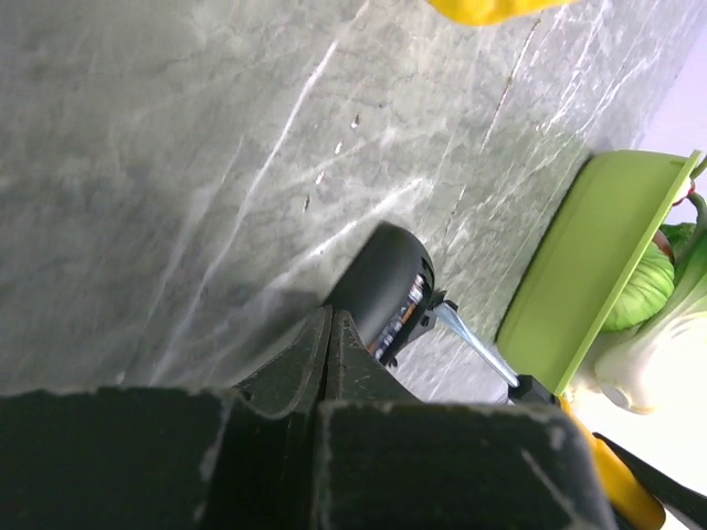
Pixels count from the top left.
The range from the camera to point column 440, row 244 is 22.3 centimeters.
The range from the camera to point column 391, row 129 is 14.5 centimeters.
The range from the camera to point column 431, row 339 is 28.5 centimeters.
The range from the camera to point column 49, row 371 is 9.0 centimeters.
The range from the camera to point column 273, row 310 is 14.1 centimeters.
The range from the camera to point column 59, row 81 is 6.9 centimeters.
